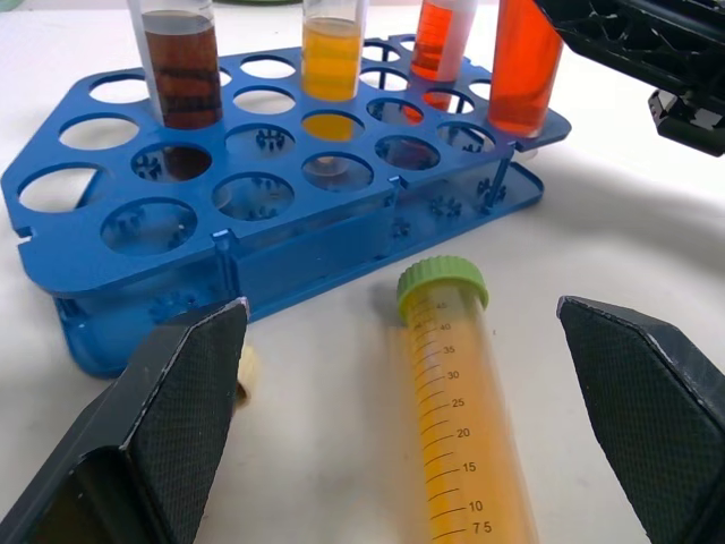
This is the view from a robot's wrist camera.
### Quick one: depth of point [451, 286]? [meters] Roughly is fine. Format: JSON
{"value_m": 0.16}

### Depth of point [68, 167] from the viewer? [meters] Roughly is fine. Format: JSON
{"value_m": 0.16}

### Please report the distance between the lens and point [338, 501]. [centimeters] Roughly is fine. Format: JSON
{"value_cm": 13}

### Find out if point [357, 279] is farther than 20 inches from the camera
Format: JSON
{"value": false}

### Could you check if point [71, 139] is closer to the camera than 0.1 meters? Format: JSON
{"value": false}

